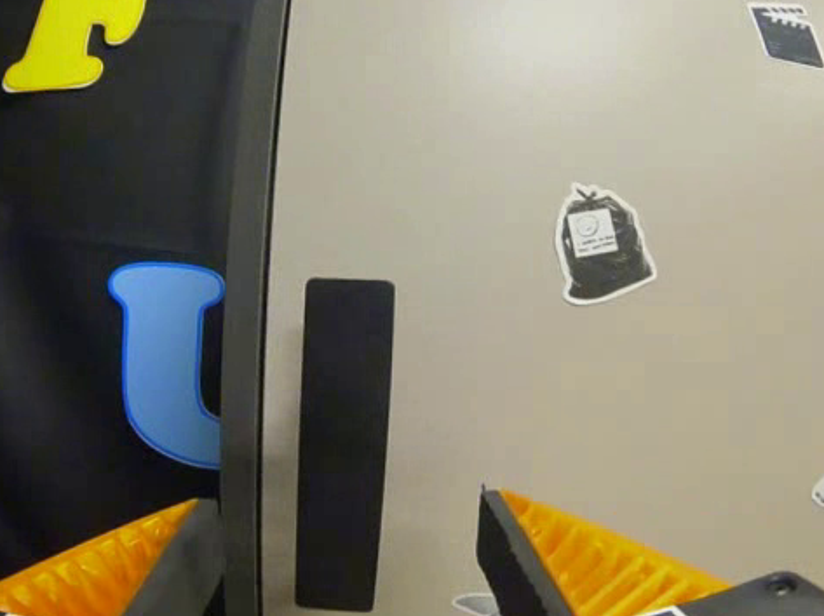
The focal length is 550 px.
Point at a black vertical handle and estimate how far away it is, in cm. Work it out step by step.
Pixel: (344, 446)
Edges: (297, 443), (388, 446)
Size in pixels = √((388 − 297)² + (446 − 443)²) = 91 px
Real size ≈ 3.5 cm
Distance from the camera = focal length × real size ÷ size in pixels = 550 × 3.5 ÷ 91 = 21.2 cm
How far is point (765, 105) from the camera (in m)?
0.197
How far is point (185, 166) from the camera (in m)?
0.762
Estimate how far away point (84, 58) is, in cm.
77.7
